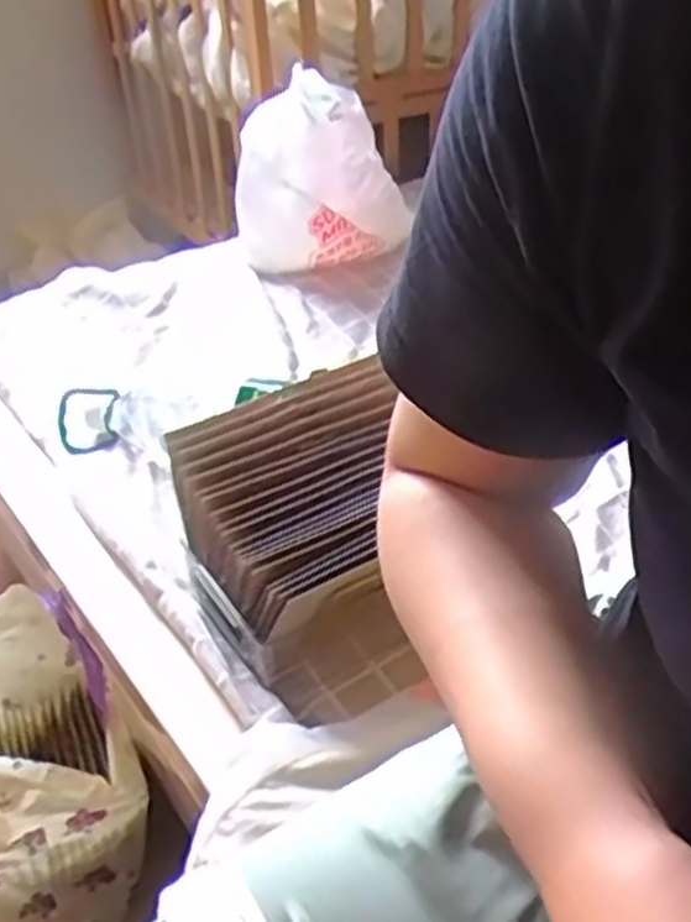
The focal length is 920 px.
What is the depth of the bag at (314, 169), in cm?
113.8
